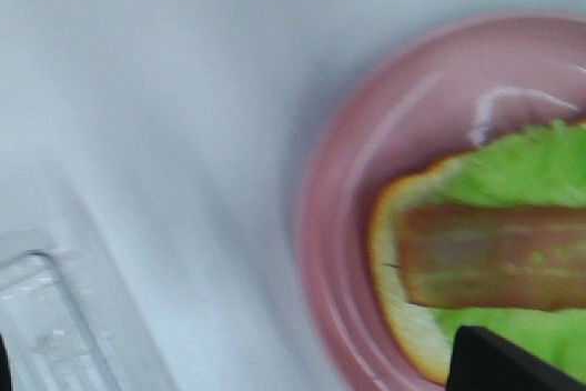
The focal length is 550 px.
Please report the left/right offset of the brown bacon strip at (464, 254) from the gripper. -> right: 0.102 m
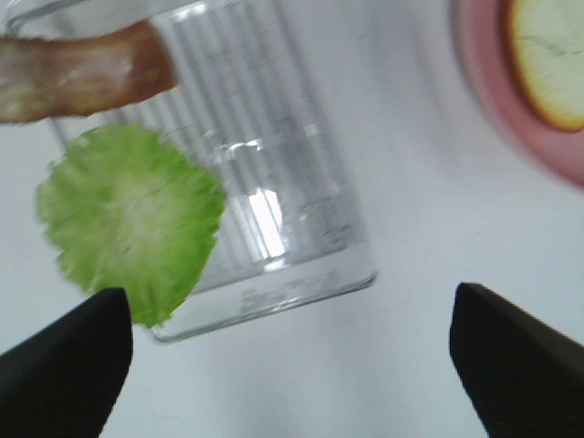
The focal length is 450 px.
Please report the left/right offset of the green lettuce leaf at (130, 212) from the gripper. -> left: 0.088 m
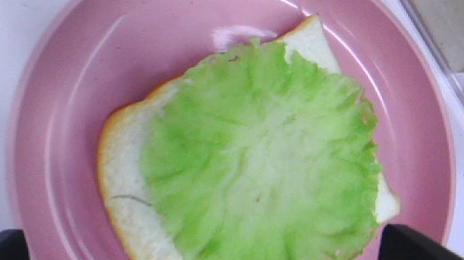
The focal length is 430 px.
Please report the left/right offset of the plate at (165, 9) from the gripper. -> left: 0.017 m
